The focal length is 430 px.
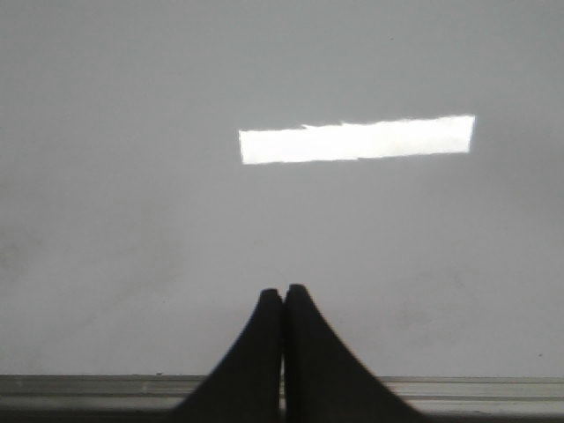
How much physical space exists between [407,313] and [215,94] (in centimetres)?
19.2

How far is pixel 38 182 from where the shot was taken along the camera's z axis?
294 millimetres

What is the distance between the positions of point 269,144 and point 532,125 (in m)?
0.170

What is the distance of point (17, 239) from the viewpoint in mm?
282

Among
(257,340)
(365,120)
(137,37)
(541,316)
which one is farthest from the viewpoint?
(137,37)

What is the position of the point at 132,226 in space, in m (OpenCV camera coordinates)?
(-0.098, 0.015, 0.278)

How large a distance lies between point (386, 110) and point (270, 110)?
0.259ft

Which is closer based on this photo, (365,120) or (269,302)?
(269,302)

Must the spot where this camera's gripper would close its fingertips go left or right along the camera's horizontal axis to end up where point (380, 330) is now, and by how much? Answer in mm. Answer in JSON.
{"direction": "right", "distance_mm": 53}

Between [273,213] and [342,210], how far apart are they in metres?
0.043

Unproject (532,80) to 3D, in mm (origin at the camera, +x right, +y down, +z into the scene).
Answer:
(164, -81, 289)

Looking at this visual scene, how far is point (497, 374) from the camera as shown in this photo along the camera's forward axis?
232 mm

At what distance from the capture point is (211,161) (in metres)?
0.288

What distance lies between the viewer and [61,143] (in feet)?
0.992

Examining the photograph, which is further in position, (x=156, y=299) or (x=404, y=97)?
(x=404, y=97)

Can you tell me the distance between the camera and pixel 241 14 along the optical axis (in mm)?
326

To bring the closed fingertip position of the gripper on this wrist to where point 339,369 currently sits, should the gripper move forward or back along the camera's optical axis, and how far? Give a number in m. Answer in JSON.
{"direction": "back", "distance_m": 0.042}

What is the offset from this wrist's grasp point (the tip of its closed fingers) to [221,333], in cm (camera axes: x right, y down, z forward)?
(-3.8, 4.4, 13.4)

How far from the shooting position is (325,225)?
0.267m

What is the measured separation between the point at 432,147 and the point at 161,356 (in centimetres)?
20.9

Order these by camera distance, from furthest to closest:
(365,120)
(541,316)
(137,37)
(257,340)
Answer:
(137,37)
(365,120)
(541,316)
(257,340)

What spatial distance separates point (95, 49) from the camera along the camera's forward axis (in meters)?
0.326

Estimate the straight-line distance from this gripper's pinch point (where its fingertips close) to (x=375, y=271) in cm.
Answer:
14.8

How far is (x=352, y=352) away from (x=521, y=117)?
7.23 inches

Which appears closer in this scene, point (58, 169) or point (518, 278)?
point (518, 278)

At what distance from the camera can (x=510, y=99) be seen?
286 millimetres

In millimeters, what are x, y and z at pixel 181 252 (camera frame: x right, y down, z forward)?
(-65, 31, 269)
